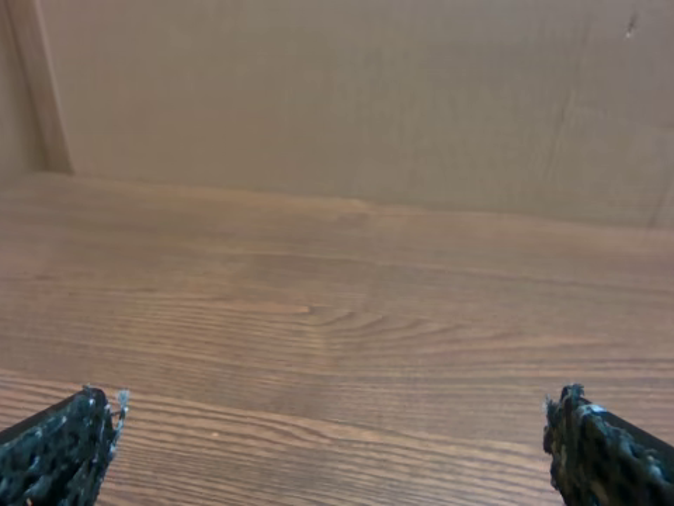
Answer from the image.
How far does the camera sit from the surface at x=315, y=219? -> ~57.0cm.
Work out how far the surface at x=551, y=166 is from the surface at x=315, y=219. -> ~30.4cm.
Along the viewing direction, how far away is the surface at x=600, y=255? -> ~50.9cm.
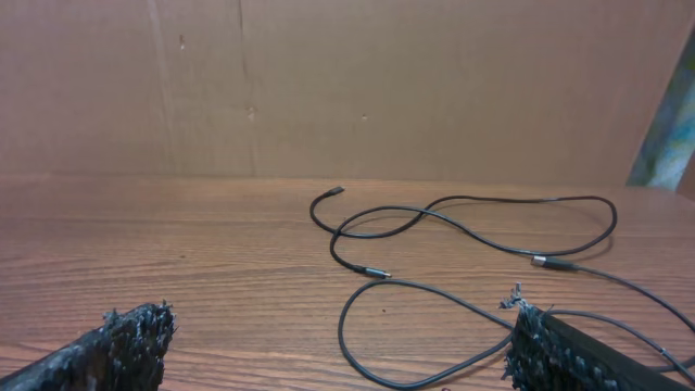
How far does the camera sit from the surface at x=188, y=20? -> ~54.1cm.
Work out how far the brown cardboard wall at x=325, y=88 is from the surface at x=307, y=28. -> ~9.3cm.
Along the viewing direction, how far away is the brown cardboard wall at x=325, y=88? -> ~57.7cm.
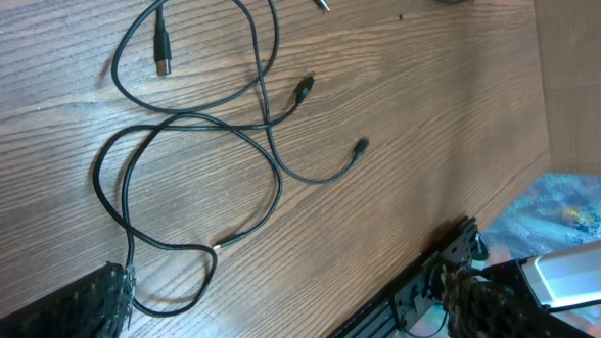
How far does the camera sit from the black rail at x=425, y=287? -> ~50.4cm.
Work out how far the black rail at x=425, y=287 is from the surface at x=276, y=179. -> ~29.9cm.
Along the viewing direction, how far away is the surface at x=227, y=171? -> ~34.7cm.
